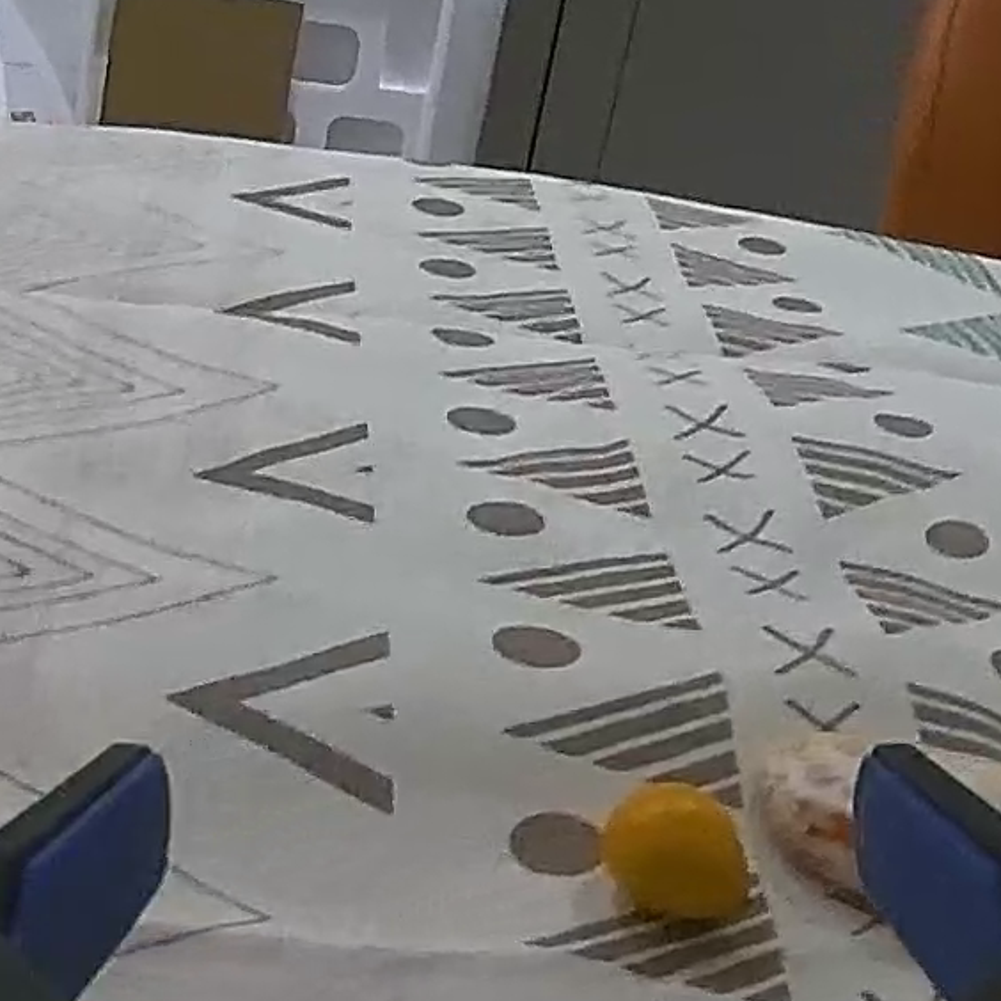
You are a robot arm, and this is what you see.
Query: Does the peeled citrus segment appear somewhere other than left of the photo's centre? Answer in JSON.
Result: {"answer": "yes"}
Query: If the robot was trying to centre the peeled citrus segment, did its aim overshoot to the left? Answer in JSON.
Result: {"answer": "yes"}
